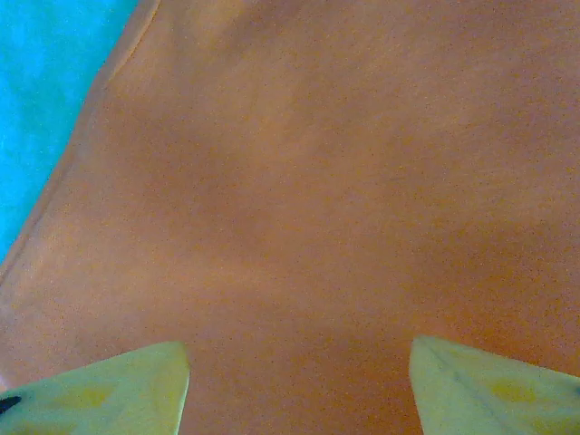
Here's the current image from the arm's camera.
Out of the surface at <440, 169> and the surface at <197, 86>, closest to the camera is the surface at <440, 169>.
The surface at <413, 129> lies at roughly 10.6 centimetres from the camera.
The estimated depth of the surface at <528, 125> from the camera is 9.6 centimetres.
The picture puts the surface at <205, 404> at a depth of 15.7 centimetres.
The vector from the surface at <205, 404> to the surface at <513, 120> has a length of 16.1 centimetres.
As the crow flies, the surface at <440, 169> to the surface at <413, 129> is 1.5 centimetres.
From where the picture was taken, the surface at <139, 238> is about 15.2 centimetres away.
The distance from the camera to the surface at <513, 120> comes out to 9.7 centimetres.
